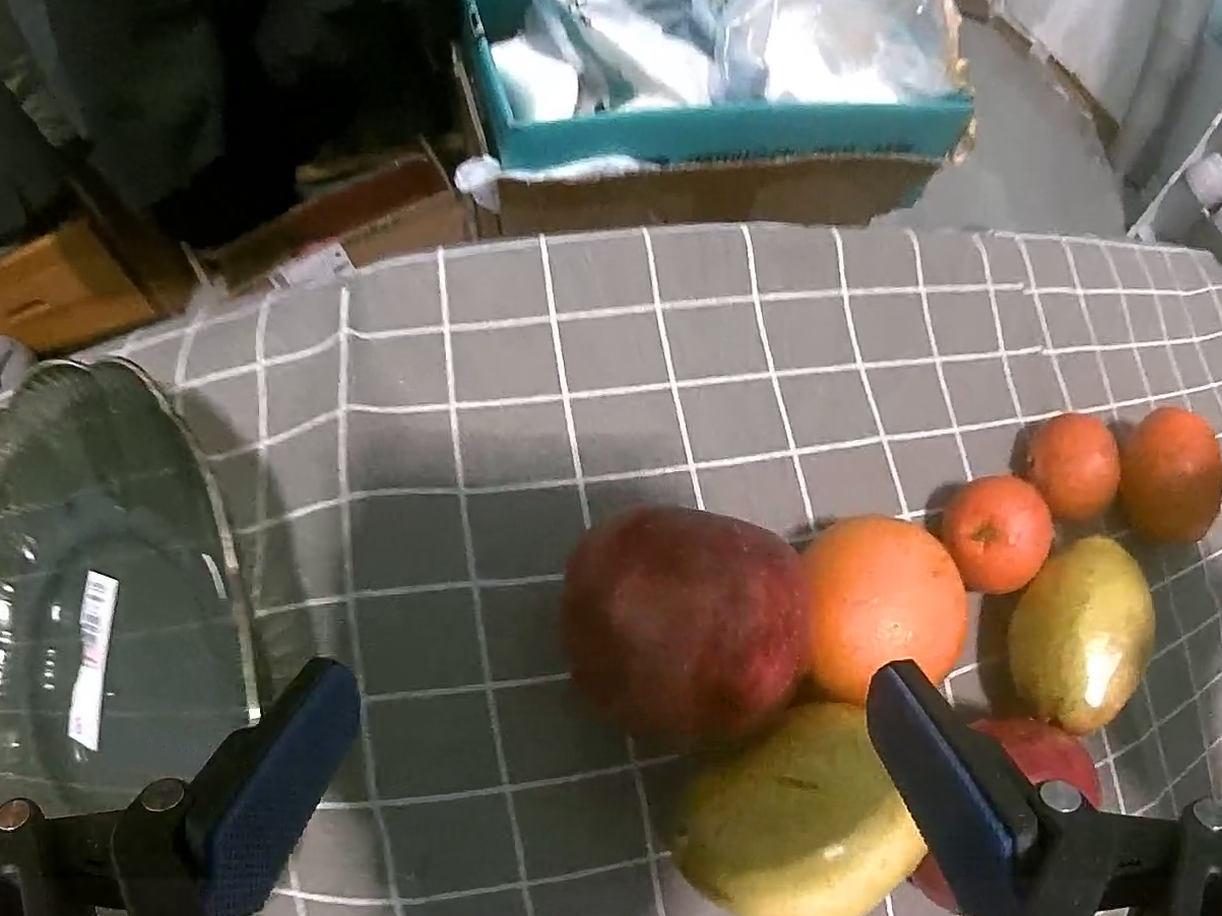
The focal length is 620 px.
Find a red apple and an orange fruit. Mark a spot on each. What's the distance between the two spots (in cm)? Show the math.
Red apple: at (684, 606), depth: about 13.5 cm
Orange fruit: at (887, 588), depth: about 16.1 cm
Gap in the image plane: about 6.1 cm
Depth gap = 16.1 - 13.5 = 2.6 cm
Total distance = sqrt(gap in the image plane^2 + depth gap^2) = sqrt(6.1^2 + 2.6^2) = 6.6 cm
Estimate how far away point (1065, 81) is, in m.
1.026
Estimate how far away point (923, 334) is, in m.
0.244
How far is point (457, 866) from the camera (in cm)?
15.7
